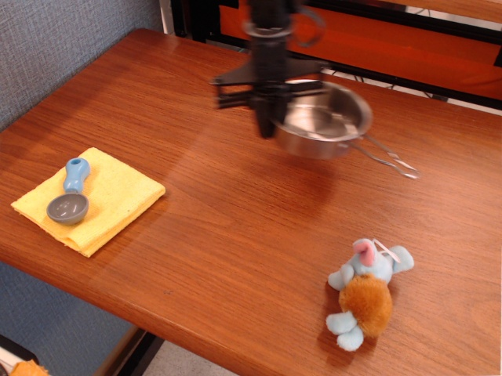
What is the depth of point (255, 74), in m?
0.415
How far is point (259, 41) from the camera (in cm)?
38.2
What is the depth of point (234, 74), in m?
0.417
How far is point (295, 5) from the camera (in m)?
0.364
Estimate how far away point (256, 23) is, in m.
0.377
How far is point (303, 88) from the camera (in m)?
0.429
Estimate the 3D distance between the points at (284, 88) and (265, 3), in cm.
8.6
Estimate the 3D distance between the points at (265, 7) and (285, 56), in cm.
4.7
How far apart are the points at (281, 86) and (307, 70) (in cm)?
2.9
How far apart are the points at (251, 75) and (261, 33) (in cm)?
4.8
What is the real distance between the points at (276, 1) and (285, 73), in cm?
6.6
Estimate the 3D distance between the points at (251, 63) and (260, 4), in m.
0.071
